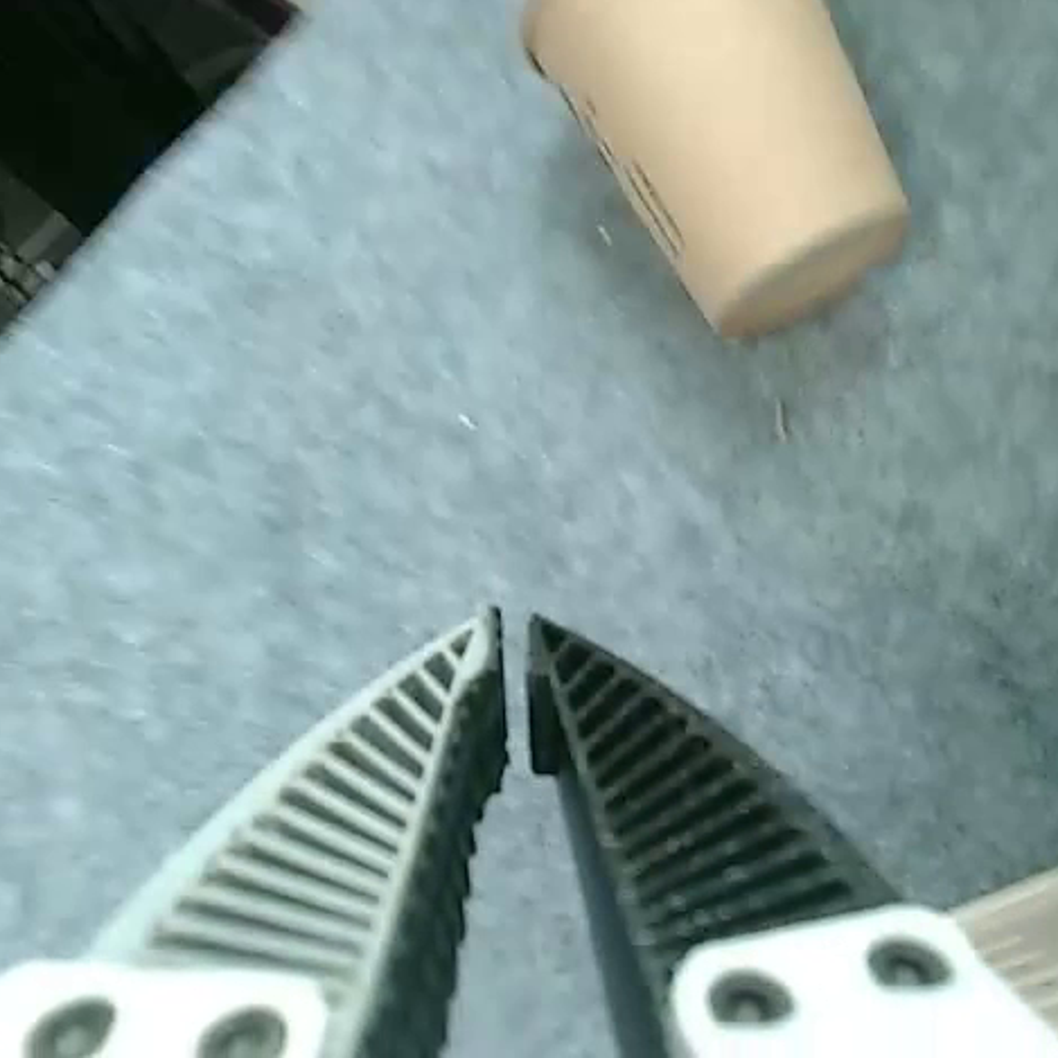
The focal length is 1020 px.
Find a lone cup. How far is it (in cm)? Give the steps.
Pixel: (716, 131)
Opposite edges: (611, 171), (845, 54)
Apparent size = √((845 − 611)² + (171 − 54)²) = 262 px
True size ≈ 5.7 cm
Depth = focal length × true size / apparent size = 1020 × 5.7 / 262 = 22.2 cm
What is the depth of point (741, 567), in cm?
25.5
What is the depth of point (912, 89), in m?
0.272
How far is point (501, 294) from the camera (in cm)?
28.0
